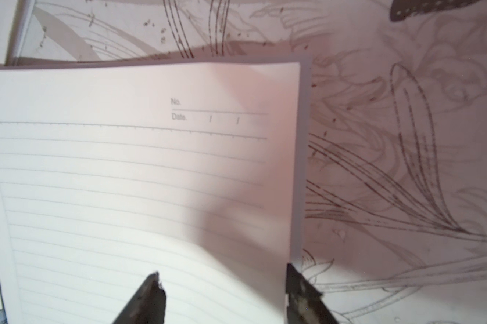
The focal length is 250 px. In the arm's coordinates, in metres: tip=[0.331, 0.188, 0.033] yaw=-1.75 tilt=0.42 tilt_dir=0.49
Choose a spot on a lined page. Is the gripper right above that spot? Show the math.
Lined page: pixel (137, 177)
Going straight down, the gripper lands at: (237, 256)
Offset right in the picture ≈ -0.048 m
Offset up in the picture ≈ 0.034 m
Picture right, in the arm's axes = (cos(yaw), sin(yaw)) = (cos(-1.75), sin(-1.75)) = (-0.178, -0.984)
Picture up, in the arm's axes = (-sin(yaw), cos(yaw)) = (0.984, -0.178)
Move = offset right · picture right + offset up · picture up = -0.048 · (-0.178, -0.984) + 0.034 · (0.984, -0.178) = (0.042, 0.041) m
Target = tip + move = (0.331, 0.188) + (0.042, 0.041) = (0.373, 0.229) m
Length of the move = √(0.042² + 0.041²) = 0.059 m
Lined up (within 0.02 m)? 0.059 ≥ 0.02, so no
